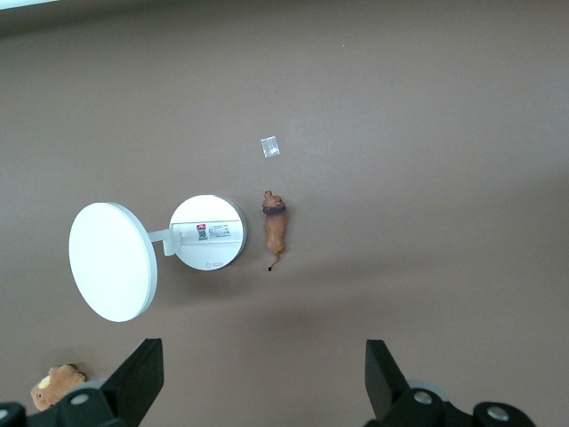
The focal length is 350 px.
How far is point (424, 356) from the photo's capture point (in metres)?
0.553

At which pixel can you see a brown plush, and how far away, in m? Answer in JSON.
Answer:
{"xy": [56, 385], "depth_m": 0.565}

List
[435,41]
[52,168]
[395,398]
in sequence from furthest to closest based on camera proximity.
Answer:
1. [52,168]
2. [435,41]
3. [395,398]

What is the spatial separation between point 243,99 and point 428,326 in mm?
469

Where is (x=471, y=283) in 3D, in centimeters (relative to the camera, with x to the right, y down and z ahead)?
(29.1, 10.4, 54.0)

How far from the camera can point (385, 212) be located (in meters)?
0.542

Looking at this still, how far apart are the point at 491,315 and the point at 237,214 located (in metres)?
0.429

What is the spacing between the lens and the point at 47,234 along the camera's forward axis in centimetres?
58.3

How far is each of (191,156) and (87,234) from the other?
25.3 cm

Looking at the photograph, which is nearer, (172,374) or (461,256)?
(461,256)

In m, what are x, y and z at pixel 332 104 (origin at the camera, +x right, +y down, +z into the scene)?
(0.071, -0.176, 0.536)

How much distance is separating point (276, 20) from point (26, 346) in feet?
2.279

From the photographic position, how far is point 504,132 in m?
0.522

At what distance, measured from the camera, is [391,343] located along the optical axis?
55.5 cm

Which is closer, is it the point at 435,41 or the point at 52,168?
the point at 435,41

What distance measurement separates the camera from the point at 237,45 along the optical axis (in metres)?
0.540

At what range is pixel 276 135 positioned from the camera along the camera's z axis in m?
0.546

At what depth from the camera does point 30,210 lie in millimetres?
582

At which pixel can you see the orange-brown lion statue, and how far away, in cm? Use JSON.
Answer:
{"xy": [275, 229], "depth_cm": 50.1}
